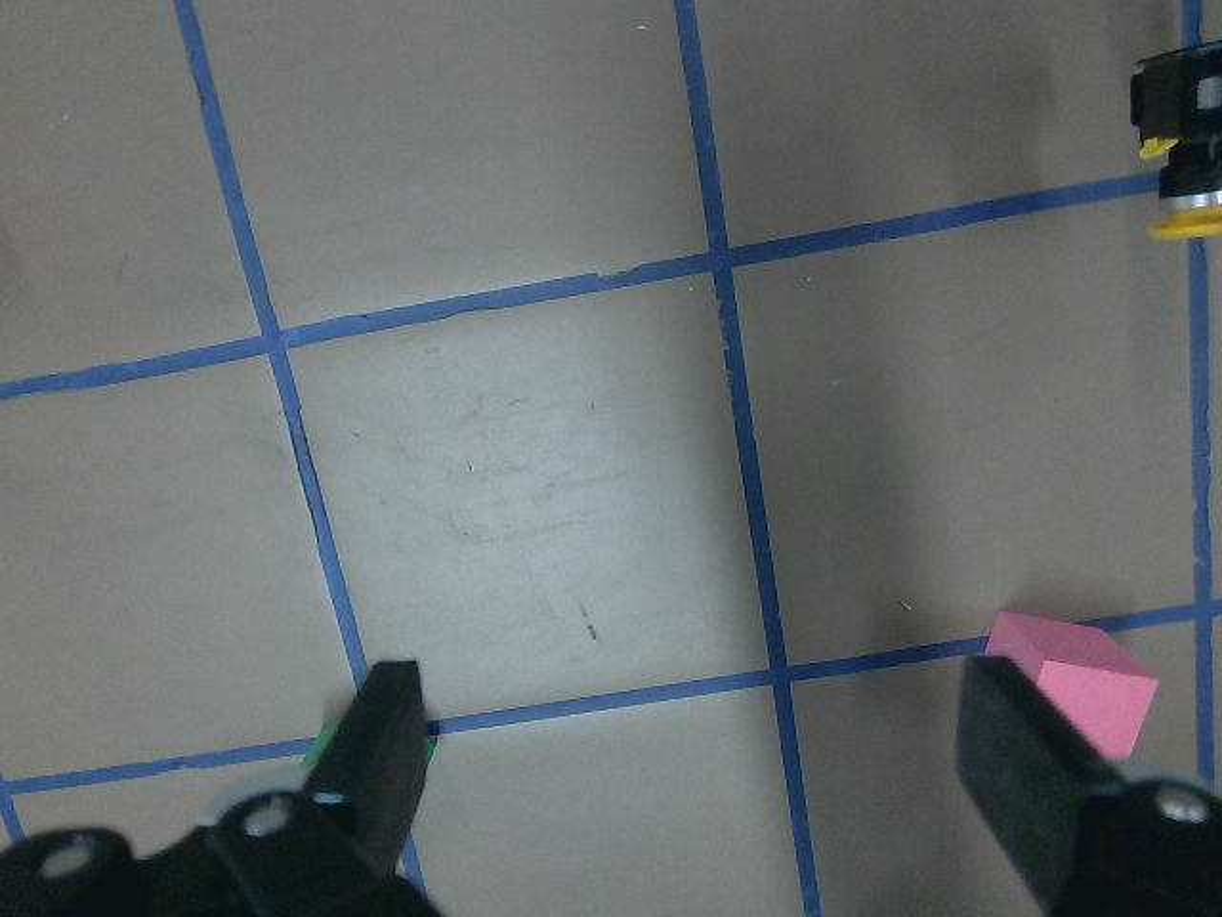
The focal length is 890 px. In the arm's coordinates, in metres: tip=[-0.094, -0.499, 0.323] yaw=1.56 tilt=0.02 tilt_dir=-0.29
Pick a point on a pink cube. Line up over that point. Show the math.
Pink cube: at (1079, 667)
Where the gripper would land: (665, 392)
Error right in the picture ≈ 0.202 m
Error up in the picture ≈ -0.132 m
Picture right, in the arm's axes = (cos(yaw), sin(yaw)) = (cos(1.56), sin(1.56)) = (0.011, 1.000)
Picture up, in the arm's axes = (-sin(yaw), cos(yaw)) = (-1.000, 0.011)
Move = error right × picture right + error up × picture up = 0.202 × (0.011, 1.000) + (-0.132) × (-1.000, 0.011) = (0.134, 0.201) m
New position = tip + move = (-0.094, -0.499) + (0.134, 0.201) = (0.040, -0.298) m
Length of the move = √(0.134² + 0.201²) = 0.242 m
Lined up before moving (within 0.02 m)? 0.242 ≥ 0.02, so no
